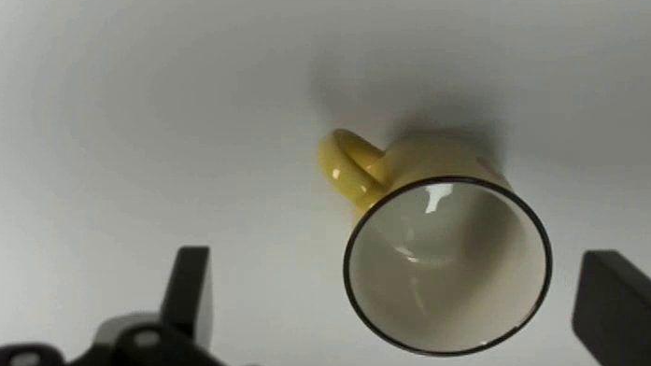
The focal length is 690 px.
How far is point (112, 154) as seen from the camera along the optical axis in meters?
0.407

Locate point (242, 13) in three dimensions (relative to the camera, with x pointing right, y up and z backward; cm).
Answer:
(-4.6, 9.2, -37.0)

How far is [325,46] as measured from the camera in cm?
37.6

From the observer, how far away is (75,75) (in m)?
0.387

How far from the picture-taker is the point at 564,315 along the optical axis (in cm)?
43.5

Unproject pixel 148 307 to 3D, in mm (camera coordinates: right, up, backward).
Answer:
(-119, -84, -451)

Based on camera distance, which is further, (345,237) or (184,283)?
(345,237)

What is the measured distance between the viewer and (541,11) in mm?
364

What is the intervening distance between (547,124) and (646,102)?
0.165 feet

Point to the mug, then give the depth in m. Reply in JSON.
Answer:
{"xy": [449, 267], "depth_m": 0.411}

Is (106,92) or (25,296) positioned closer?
(106,92)

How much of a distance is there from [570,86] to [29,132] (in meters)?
0.311

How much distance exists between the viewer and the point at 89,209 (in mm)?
422

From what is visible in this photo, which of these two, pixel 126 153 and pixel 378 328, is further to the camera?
pixel 126 153

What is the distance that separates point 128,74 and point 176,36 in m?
0.037

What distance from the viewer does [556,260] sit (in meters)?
0.421

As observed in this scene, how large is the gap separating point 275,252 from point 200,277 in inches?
11.43

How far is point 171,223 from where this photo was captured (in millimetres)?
425
